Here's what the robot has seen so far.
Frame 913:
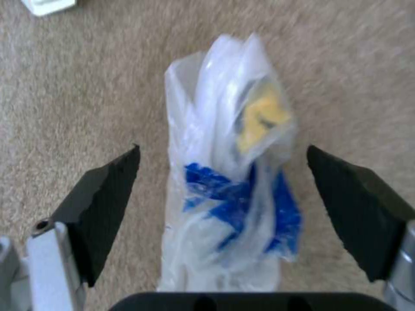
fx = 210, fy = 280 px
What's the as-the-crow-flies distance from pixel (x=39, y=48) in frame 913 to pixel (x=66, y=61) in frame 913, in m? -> 0.028 m
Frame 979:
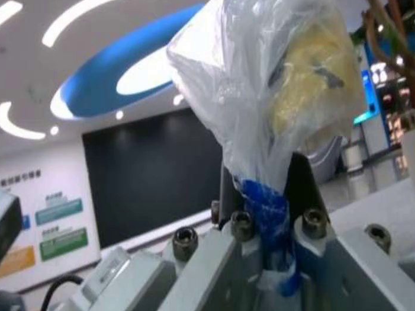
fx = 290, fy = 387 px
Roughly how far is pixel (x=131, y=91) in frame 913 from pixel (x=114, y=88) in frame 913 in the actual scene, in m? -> 0.012 m
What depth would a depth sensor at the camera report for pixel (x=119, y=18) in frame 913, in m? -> 0.152 m
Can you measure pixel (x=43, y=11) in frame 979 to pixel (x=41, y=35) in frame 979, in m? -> 0.403 m
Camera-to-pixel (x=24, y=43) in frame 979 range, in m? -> 4.014 m
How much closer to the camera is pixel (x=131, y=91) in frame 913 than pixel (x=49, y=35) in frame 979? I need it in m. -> 3.868 m
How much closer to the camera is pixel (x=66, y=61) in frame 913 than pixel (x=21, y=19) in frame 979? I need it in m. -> 3.522 m
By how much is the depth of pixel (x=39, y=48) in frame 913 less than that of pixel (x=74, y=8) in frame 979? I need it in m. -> 3.580 m
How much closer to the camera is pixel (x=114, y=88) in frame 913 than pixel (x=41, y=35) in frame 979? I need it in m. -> 3.850 m
